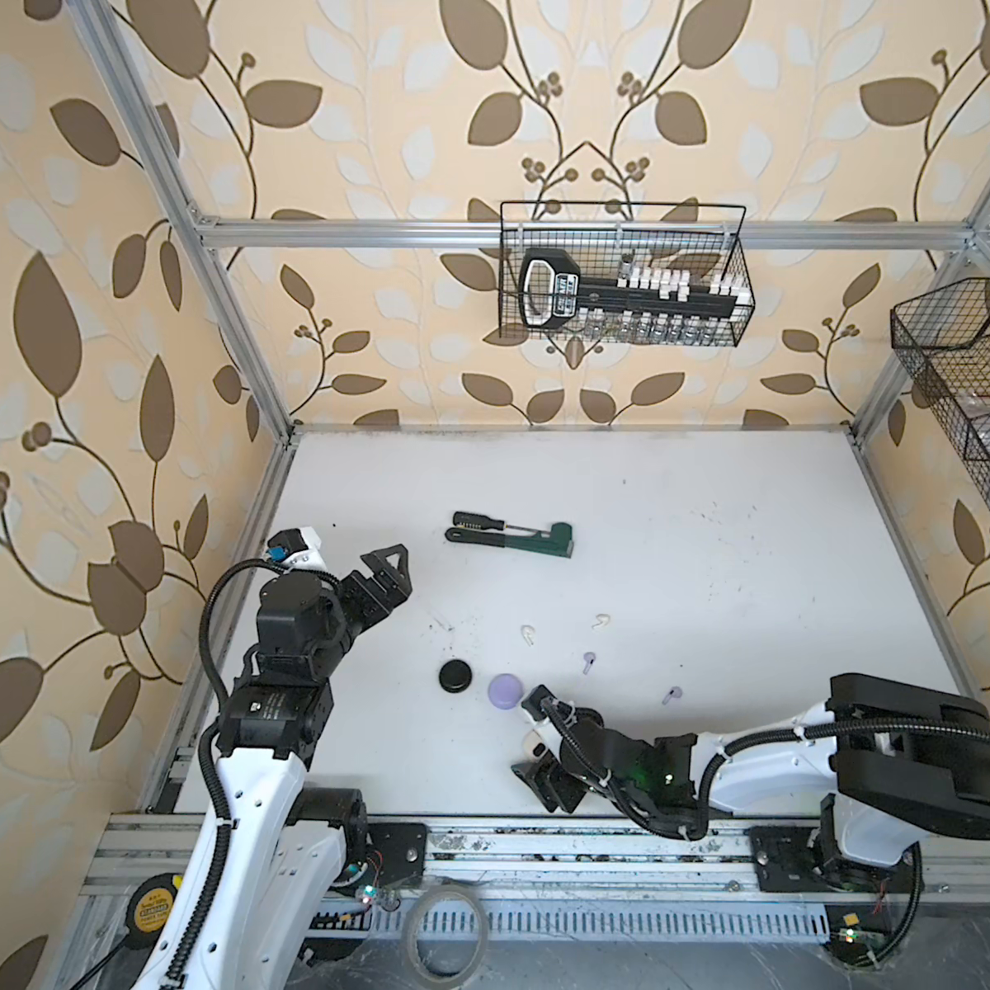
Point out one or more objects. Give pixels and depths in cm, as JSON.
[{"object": "socket set rail in basket", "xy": [640, 300], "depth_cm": 84.6}, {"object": "grey tape roll", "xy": [445, 892], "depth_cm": 69.5}]
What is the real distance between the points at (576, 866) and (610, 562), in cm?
45.2
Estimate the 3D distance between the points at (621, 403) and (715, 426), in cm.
20.1
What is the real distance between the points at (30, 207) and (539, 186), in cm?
62.2
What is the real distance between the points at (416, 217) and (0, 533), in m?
0.665
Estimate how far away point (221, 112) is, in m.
0.823
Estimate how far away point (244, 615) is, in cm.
98.4
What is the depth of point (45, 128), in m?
0.692
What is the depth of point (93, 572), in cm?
74.8
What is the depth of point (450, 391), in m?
1.196
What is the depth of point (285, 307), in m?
1.047
